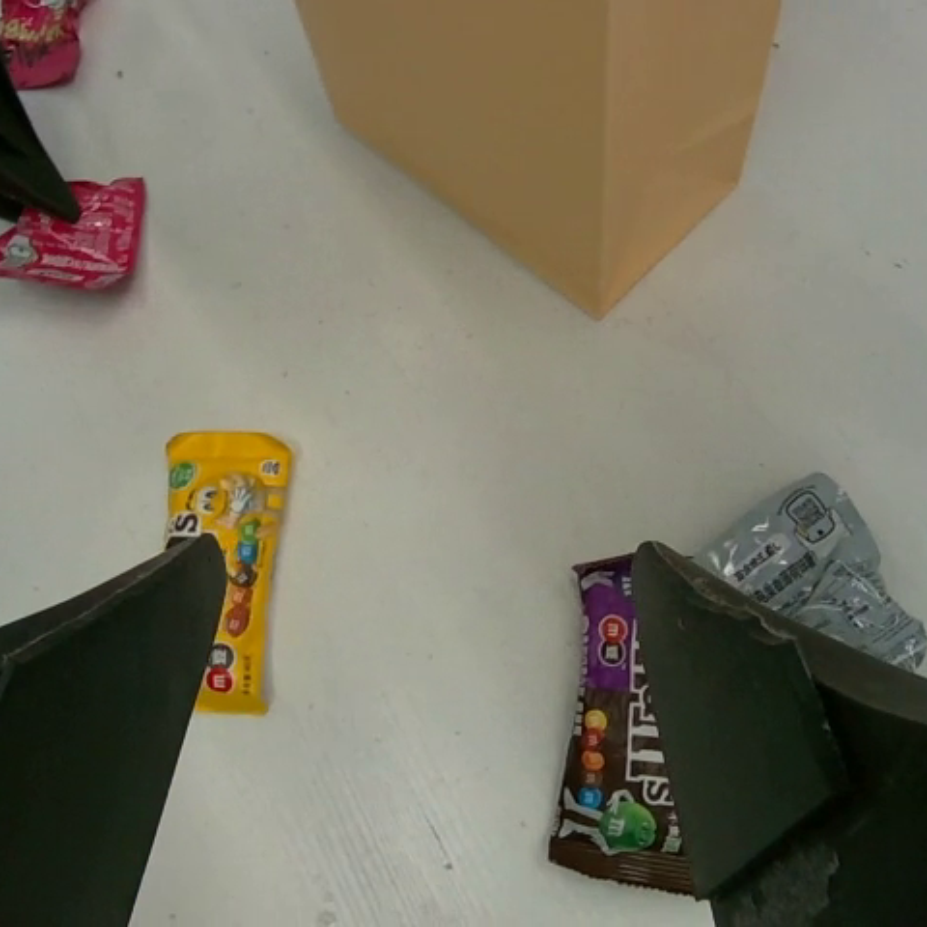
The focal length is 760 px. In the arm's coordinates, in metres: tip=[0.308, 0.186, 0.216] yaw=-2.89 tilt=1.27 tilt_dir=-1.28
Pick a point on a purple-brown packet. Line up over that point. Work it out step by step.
Purple-brown packet: pixel (622, 744)
Going straight down, the gripper lands at: (503, 681)
Error right in the image ~ 0.049 m
Error up in the image ~ -0.027 m
Image right, in the arm's axes = (cos(yaw), sin(yaw)) = (cos(-2.89), sin(-2.89)) = (-0.969, -0.249)
Image up, in the arm's axes = (-sin(yaw), cos(yaw)) = (0.249, -0.969)
Move = error right * image right + error up * image up = 0.049 * (-0.969, -0.249) + (-0.027) * (0.249, -0.969) = (-0.054, 0.014) m
Goal = tip + move = (0.308, 0.186) + (-0.054, 0.014) = (0.254, 0.200) m
Length of the move = sqrt((-0.054)**2 + 0.014**2) = 0.056 m
Lined up to begin with (within 0.02 m)? 0.056 >= 0.02, so no
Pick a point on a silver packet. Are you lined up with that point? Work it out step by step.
Silver packet: pixel (812, 570)
Going straight down, the gripper lands at: (503, 681)
Error right in the image ~ 0.130 m
Error up in the image ~ 0.039 m
Image right, in the arm's axes = (cos(yaw), sin(yaw)) = (cos(-2.89), sin(-2.89)) = (-0.969, -0.249)
Image up, in the arm's axes = (-sin(yaw), cos(yaw)) = (0.249, -0.969)
Move = error right * image right + error up * image up = 0.130 * (-0.969, -0.249) + 0.039 * (0.249, -0.969) = (-0.116, -0.070) m
Goal = tip + move = (0.308, 0.186) + (-0.116, -0.070) = (0.192, 0.116) m
Length of the move = sqrt((-0.116)**2 + (-0.070)**2) = 0.135 m
Lined up (within 0.02 m)? 0.135 >= 0.02, so no
